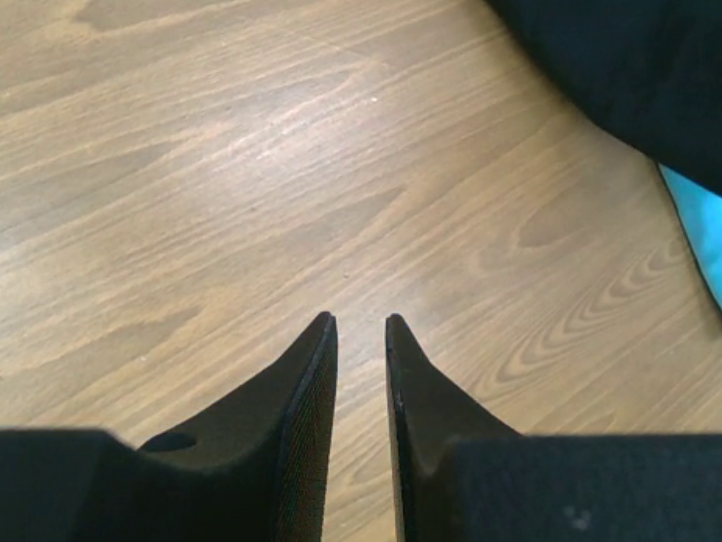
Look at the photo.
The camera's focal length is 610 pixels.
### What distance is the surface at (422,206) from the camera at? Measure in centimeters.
Around 36.2 centimeters.

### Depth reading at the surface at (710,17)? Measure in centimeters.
Depth: 38.2 centimeters.

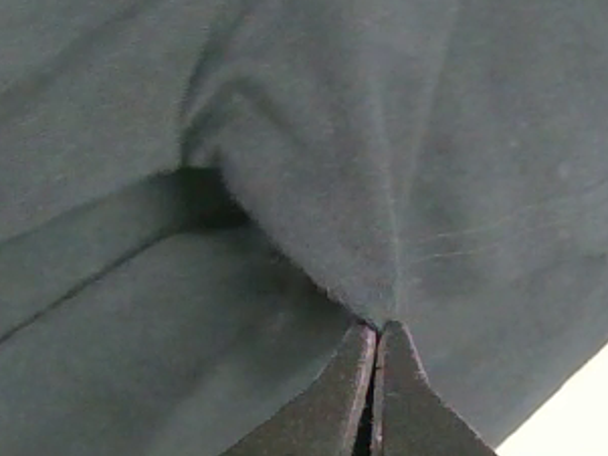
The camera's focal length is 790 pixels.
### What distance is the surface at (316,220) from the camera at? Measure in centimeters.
Around 14.9 centimeters.

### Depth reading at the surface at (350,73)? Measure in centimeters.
Depth: 14.7 centimeters.

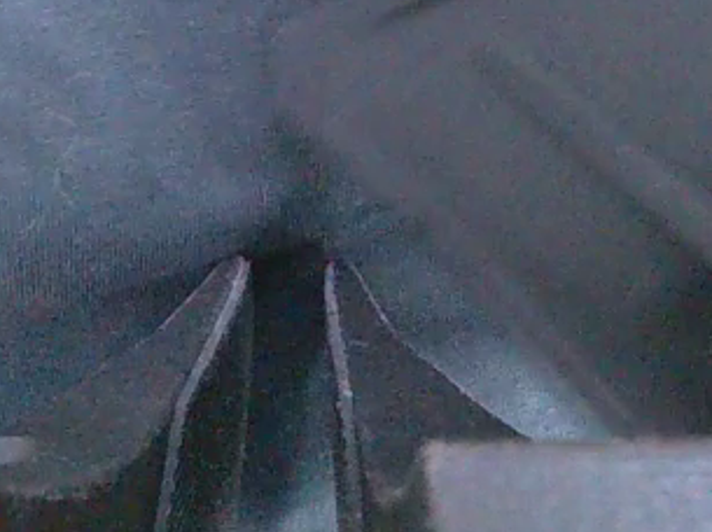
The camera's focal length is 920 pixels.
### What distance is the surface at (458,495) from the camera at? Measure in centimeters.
Around 3.4 centimeters.

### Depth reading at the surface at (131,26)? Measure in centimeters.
Depth: 12.8 centimeters.

